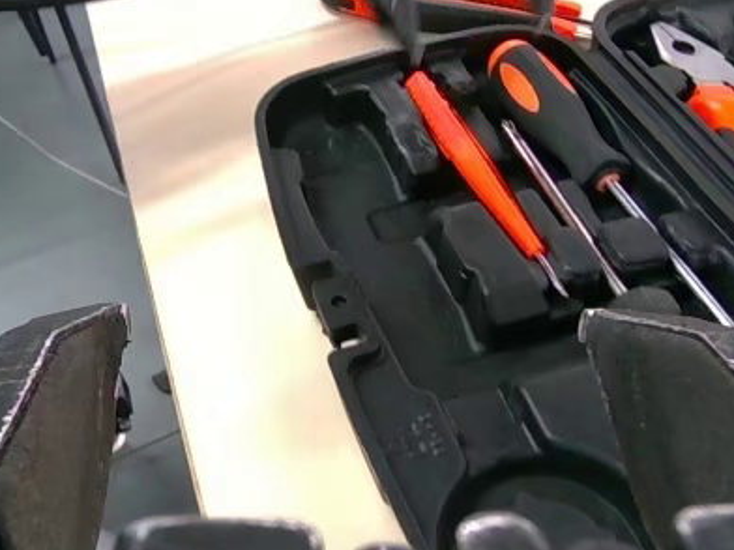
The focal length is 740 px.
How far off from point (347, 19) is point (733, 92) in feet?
0.597

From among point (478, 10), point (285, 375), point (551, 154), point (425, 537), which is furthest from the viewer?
point (478, 10)

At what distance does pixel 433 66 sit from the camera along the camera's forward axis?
31.5cm

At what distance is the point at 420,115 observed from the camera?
29.7 cm

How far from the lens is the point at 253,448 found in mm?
223

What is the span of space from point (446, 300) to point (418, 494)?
8.1 centimetres

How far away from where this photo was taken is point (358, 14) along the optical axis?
14.87 inches

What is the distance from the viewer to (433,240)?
264 mm

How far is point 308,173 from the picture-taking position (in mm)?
296

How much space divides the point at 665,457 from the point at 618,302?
0.487 feet

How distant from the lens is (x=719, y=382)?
0.249ft

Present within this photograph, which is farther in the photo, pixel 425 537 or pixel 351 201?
pixel 351 201

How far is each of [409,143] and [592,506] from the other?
0.487ft

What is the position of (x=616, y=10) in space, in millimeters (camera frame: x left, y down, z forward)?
(-106, -113, 330)

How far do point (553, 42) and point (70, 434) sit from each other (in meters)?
0.286

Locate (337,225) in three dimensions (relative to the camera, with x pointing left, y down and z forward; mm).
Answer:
(11, -19, 279)

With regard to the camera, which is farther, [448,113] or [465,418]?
[448,113]

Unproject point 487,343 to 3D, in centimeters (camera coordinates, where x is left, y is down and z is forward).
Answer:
(-3.8, 2.2, 24.0)

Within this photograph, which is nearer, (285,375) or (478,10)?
(285,375)

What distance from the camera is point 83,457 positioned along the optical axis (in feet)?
0.262

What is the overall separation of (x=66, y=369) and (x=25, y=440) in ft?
0.045

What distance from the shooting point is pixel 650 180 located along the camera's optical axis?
0.271 m

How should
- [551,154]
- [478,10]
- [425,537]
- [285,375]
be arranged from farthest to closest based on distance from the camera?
[478,10], [551,154], [285,375], [425,537]
